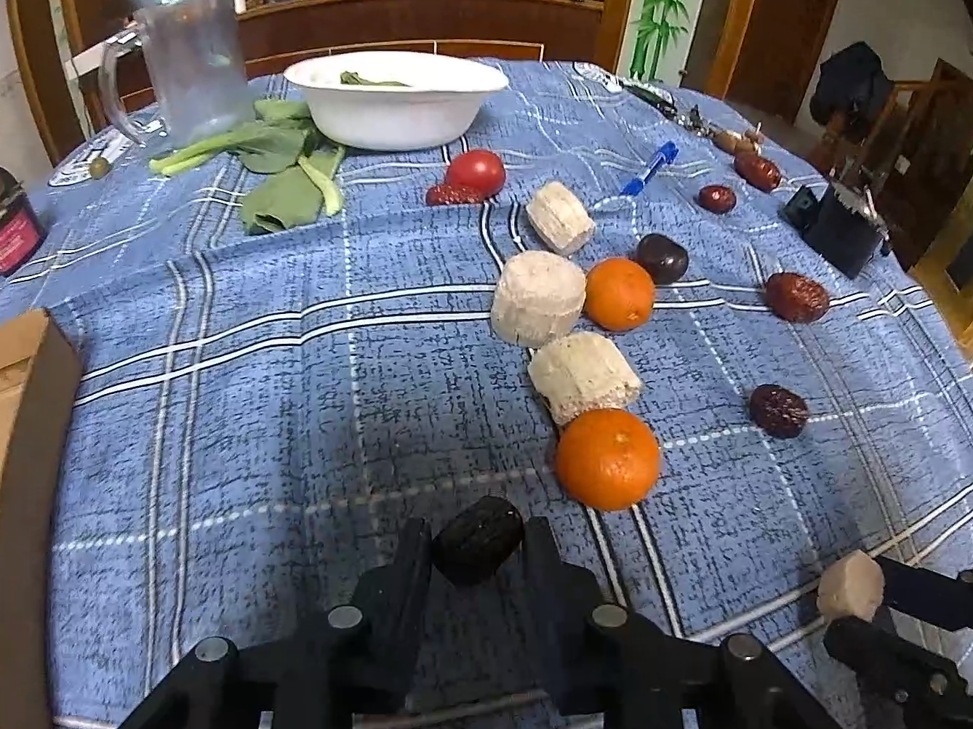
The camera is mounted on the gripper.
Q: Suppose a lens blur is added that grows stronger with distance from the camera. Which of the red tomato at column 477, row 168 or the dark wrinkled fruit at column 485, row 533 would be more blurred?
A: the red tomato
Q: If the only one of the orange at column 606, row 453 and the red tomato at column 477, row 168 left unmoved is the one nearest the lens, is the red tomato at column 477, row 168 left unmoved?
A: no
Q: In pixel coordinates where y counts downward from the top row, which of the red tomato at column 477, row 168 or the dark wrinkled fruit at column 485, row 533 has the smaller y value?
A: the red tomato
